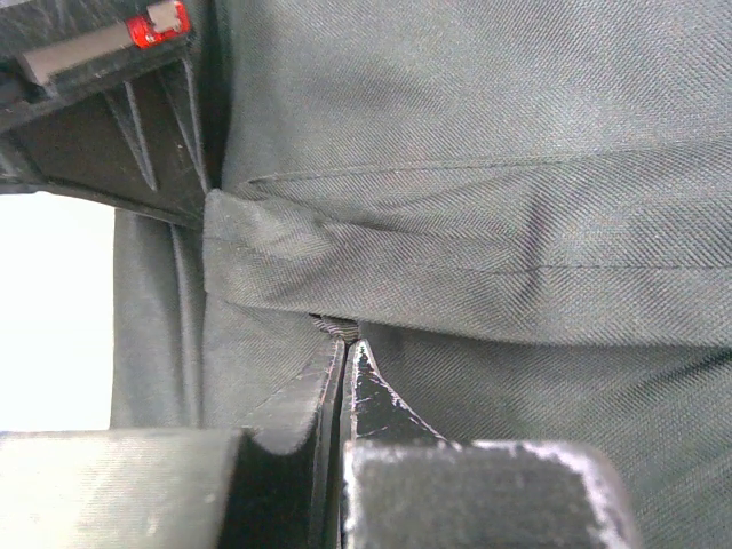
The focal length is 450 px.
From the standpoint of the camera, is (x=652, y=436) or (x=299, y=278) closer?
(x=652, y=436)

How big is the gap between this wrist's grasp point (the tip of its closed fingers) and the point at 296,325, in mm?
42

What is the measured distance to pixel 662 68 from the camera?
0.452ft

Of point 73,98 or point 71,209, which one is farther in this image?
point 71,209

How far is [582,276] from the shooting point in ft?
0.439

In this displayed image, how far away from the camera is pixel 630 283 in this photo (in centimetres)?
13.0

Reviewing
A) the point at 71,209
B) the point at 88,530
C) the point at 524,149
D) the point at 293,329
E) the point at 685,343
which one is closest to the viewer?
the point at 88,530

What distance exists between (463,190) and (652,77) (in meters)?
0.067

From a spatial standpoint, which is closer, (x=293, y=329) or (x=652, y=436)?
(x=652, y=436)

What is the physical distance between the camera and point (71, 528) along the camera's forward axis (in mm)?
29

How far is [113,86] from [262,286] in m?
0.085

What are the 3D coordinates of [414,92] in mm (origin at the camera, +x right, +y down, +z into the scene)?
(16, -71, 168)

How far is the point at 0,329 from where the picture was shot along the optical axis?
320 mm

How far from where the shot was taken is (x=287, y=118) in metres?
0.194

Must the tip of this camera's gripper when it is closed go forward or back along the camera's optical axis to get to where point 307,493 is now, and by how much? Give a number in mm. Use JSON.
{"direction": "back", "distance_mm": 96}

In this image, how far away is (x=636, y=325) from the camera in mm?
127

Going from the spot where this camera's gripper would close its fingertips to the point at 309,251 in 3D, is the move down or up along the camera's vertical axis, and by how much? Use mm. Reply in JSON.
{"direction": "up", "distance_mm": 35}

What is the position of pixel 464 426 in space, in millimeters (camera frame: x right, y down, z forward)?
(32, 51, 154)

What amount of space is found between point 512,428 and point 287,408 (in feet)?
0.301

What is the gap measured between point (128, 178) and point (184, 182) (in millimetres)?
25

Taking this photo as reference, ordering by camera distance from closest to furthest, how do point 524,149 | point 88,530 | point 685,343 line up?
point 88,530 < point 685,343 < point 524,149

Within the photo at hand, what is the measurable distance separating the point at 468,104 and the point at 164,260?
156 millimetres

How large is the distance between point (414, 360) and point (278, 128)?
0.117 metres

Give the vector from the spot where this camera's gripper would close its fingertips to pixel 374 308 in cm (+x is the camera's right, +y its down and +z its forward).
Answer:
(0.9, -1.4, 1.0)

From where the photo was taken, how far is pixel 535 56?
0.153 m

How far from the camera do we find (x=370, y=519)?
0.097 ft

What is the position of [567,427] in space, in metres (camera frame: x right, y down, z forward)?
(0.062, 0.048, 0.142)
